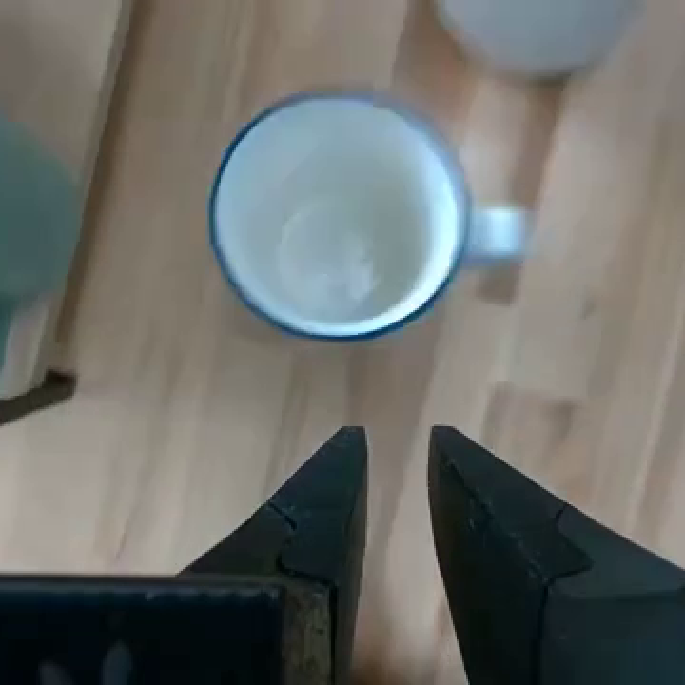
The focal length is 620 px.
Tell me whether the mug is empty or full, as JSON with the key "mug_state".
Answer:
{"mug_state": "empty"}
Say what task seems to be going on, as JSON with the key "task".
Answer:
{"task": "possibly reaching for the mug with the gripper open"}
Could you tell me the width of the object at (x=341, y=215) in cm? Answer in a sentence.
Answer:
The real width of the object at (x=341, y=215) is roughly 8.4 cm.
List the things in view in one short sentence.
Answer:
A white mug with a blue rim, a blurry teal object by a wooden edge, part of a pale rounded object and a dark two-fingered gripper are seen over a wooden surface.
